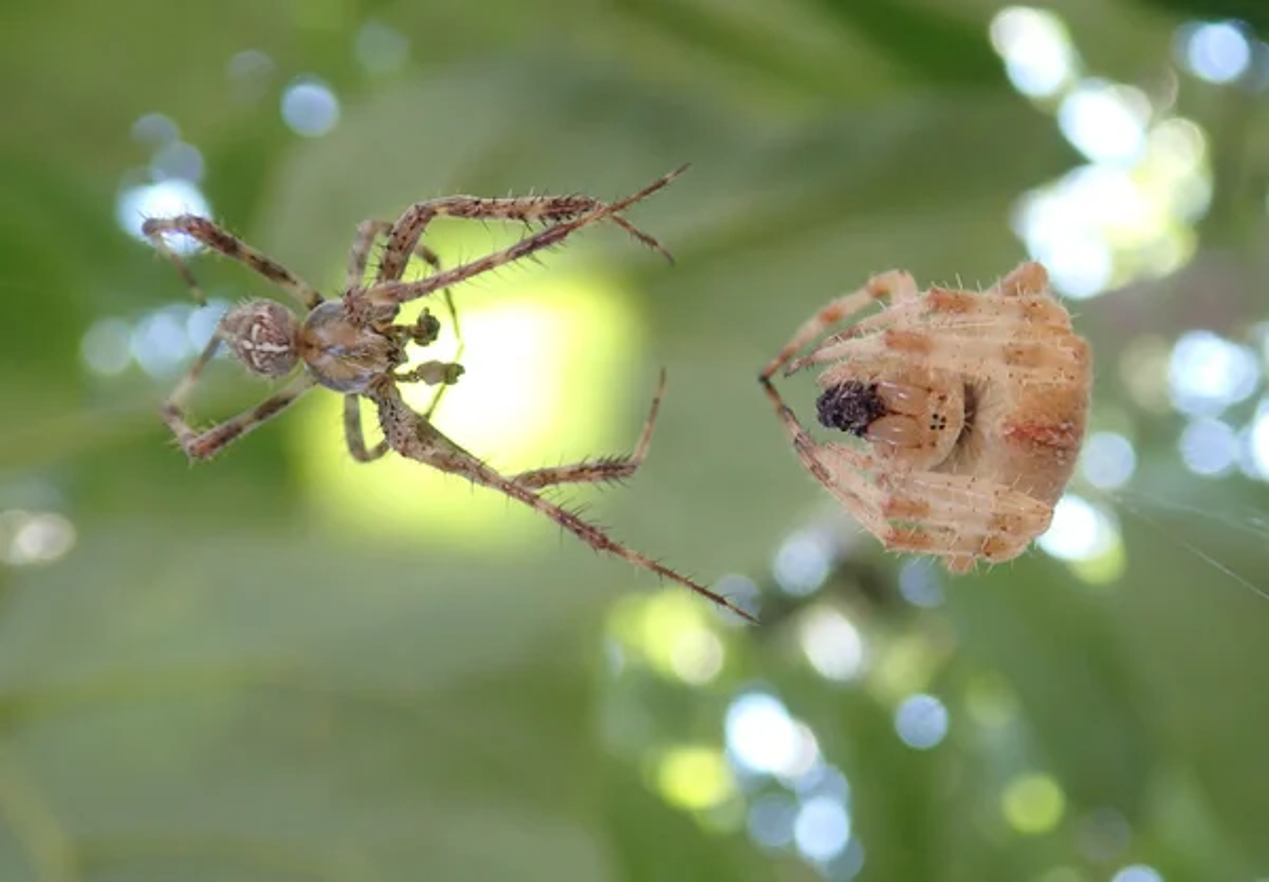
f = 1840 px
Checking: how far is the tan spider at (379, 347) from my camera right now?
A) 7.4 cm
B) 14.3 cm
A)
